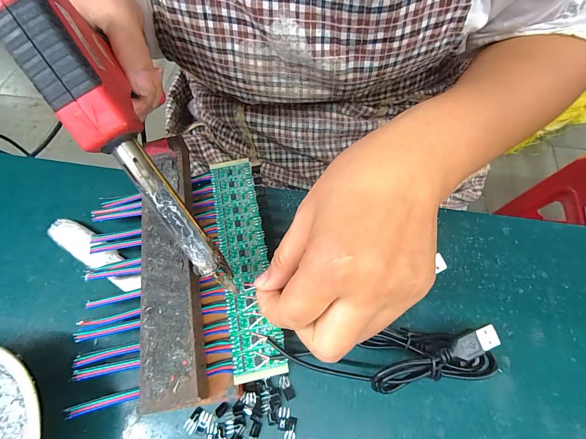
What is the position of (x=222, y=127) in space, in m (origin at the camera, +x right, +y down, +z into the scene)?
(-0.082, -0.108, 0.356)

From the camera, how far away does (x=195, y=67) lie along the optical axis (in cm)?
26.2

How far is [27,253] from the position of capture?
0.244m

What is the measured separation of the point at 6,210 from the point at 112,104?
0.202 meters

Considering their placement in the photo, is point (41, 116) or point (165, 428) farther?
point (41, 116)

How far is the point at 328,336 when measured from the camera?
155 mm

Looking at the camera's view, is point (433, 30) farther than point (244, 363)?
Yes

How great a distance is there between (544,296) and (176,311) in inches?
9.70

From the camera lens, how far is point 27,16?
0.133 metres

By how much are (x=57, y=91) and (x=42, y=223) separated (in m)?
0.167

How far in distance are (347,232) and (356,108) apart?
0.658 feet

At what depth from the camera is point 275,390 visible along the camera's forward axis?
7.56 inches

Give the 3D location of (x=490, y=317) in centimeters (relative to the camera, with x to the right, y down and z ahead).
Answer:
(13.4, 6.6, 20.6)

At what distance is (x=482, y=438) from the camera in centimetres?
17.7

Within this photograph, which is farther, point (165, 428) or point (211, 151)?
point (211, 151)

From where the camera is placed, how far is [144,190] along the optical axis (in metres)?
0.163

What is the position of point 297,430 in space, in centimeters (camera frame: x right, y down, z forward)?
(0.3, 12.7, 18.3)

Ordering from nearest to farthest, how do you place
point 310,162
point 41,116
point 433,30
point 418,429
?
point 418,429, point 433,30, point 310,162, point 41,116

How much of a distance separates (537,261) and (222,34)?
285 mm

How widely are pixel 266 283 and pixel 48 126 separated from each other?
1.506 metres

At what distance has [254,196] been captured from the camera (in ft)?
0.794

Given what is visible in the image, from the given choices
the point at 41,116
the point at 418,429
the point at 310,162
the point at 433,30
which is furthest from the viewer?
the point at 41,116

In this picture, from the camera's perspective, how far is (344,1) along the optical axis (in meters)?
0.187
